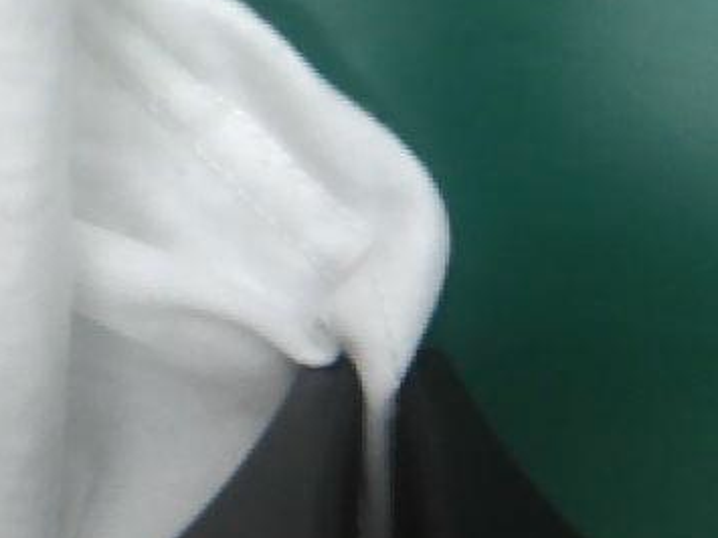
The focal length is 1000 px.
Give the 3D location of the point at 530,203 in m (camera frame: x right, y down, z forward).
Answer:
(0.019, -0.007, 0.111)

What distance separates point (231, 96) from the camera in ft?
0.36

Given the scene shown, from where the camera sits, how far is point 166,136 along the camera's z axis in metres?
0.12

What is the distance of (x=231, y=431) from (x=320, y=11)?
0.05 m

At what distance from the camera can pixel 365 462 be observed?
0.365 ft

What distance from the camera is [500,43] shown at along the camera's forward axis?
0.10 m

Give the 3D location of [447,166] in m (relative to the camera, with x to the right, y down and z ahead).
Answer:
(0.010, -0.011, 0.111)

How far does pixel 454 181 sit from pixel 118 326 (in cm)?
4.5

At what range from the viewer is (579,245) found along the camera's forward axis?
113 millimetres

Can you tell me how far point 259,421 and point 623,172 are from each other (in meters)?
0.05

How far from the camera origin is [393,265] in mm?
112

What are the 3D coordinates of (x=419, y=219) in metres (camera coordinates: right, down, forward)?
(0.007, -0.005, 0.110)

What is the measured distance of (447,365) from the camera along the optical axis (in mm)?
116

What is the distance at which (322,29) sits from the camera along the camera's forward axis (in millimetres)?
106

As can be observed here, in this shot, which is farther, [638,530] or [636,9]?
[638,530]

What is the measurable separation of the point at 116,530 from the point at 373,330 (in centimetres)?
4.7

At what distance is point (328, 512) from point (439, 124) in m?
0.04

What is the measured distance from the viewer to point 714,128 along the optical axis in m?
0.10

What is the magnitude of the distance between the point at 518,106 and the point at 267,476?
47mm
